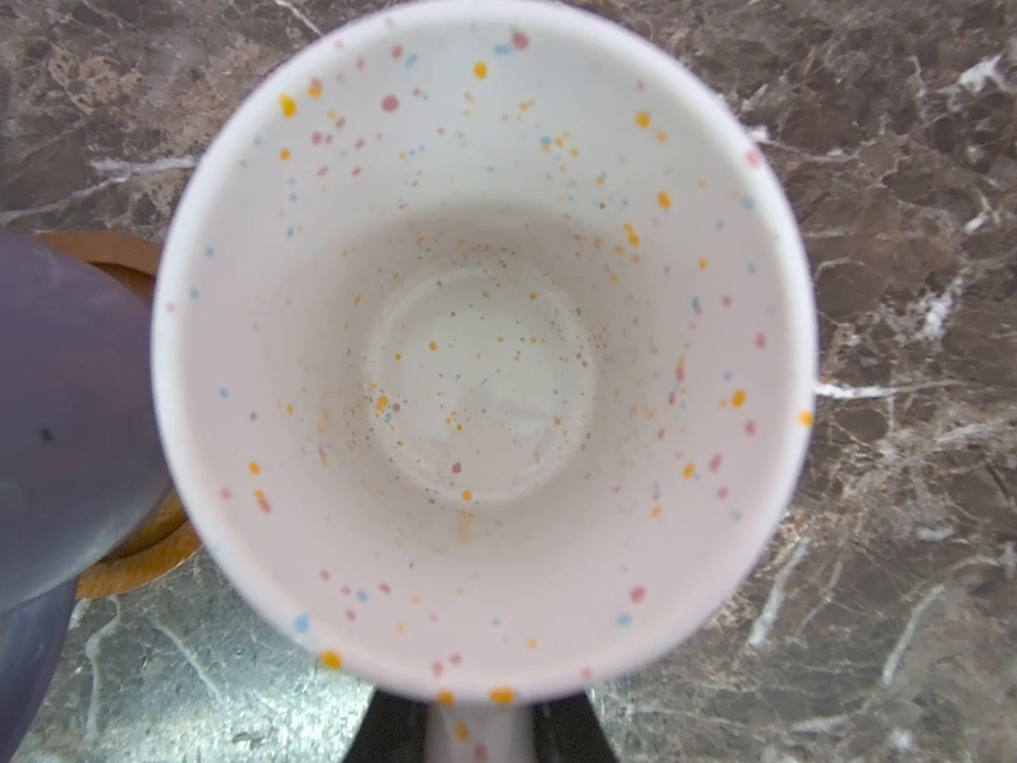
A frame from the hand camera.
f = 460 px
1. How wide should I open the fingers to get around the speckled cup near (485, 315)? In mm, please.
90 mm
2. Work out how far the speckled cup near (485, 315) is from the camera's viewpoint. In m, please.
0.139 m
